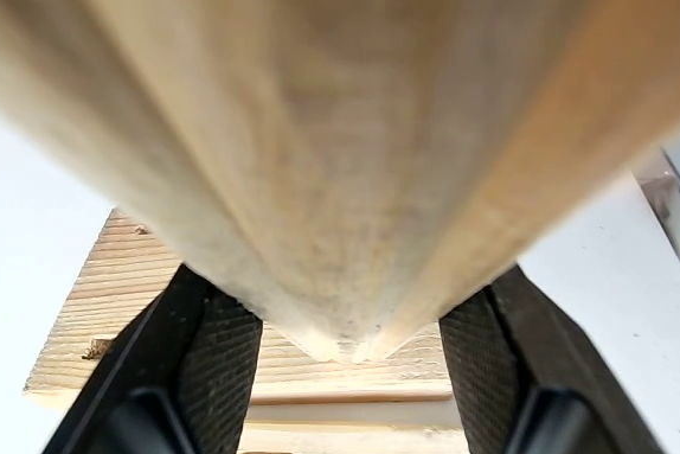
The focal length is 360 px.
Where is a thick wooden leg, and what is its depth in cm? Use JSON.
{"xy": [328, 108], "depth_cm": 3.9}
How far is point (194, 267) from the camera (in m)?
0.07
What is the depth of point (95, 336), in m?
0.17
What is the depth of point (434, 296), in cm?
6.8
